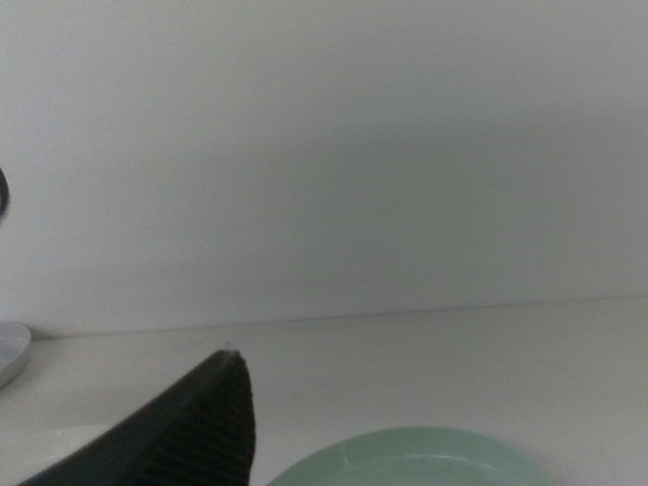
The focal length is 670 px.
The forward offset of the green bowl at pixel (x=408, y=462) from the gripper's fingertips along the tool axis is 25.9 centimeters.
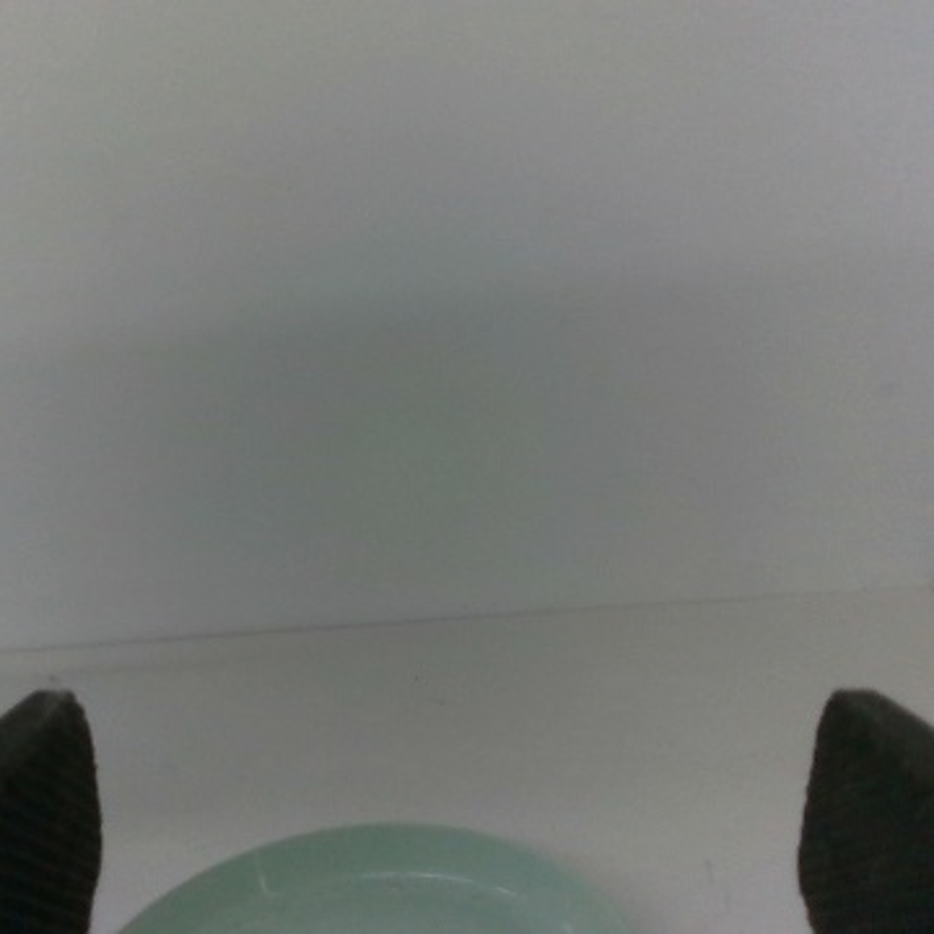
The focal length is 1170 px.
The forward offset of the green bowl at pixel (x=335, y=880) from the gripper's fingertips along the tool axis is 26.0 centimeters.
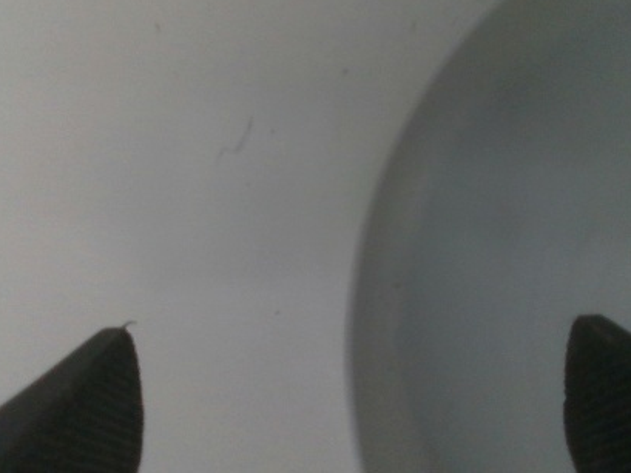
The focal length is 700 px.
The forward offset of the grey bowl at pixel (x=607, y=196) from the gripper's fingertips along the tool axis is 4.9 centimeters.
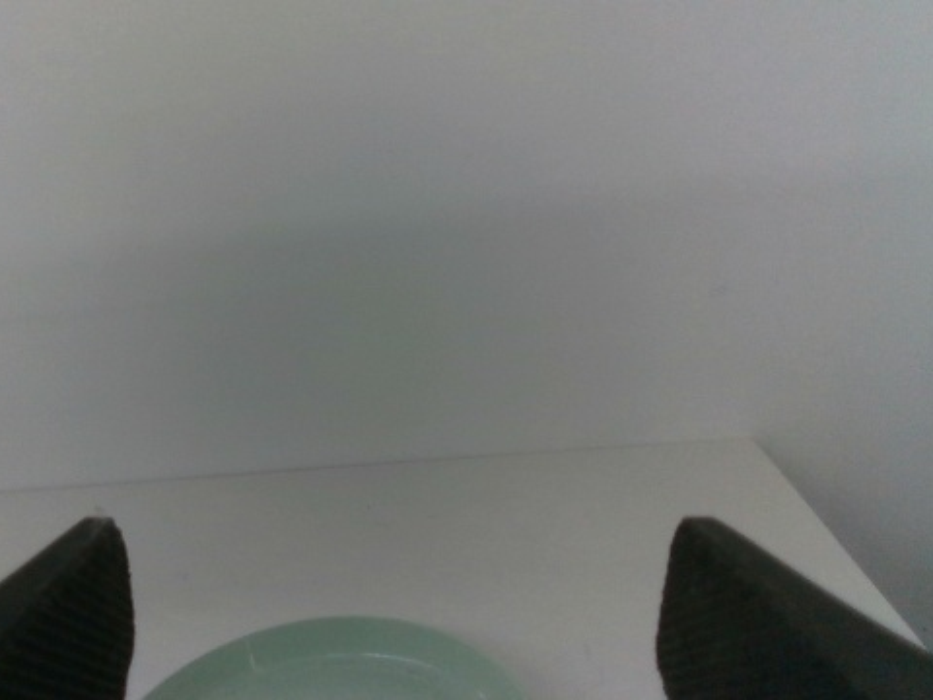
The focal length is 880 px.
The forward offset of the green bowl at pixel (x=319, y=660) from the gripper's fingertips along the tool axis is 26.1 centimeters.
